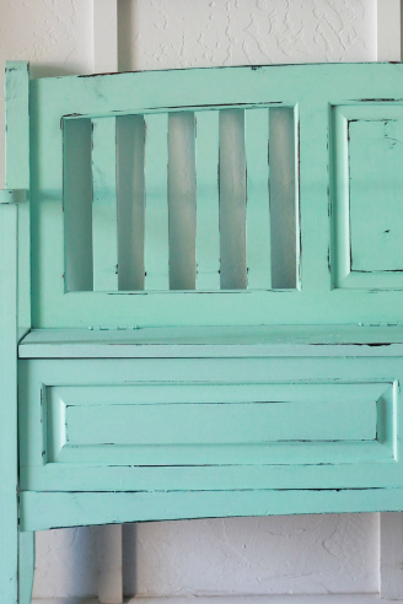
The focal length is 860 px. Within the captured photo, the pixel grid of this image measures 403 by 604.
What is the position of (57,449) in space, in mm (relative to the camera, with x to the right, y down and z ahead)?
(-267, 274, 1634)

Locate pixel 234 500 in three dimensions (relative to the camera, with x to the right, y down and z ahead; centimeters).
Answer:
(6, 36, 160)

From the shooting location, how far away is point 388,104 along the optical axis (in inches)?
69.3

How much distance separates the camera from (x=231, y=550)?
6.56 feet

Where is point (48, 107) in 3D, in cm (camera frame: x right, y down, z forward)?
(-32, -41, 179)

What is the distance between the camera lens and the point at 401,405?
1.57 m

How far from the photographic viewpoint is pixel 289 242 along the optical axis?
191 centimetres

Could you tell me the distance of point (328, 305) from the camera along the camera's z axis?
69.8 inches

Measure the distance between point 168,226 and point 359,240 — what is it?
415mm

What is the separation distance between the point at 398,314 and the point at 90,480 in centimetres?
70

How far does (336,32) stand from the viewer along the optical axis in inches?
73.8

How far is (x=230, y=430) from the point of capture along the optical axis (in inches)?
62.4

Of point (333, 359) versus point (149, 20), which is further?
point (149, 20)

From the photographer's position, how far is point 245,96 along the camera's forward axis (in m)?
1.78

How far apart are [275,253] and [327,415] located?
0.47m

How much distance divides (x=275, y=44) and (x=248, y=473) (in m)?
0.94

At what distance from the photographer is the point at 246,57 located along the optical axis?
1885 millimetres

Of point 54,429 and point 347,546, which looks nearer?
point 54,429

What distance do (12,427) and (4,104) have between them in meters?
0.74

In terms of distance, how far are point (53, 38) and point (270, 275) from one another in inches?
28.3
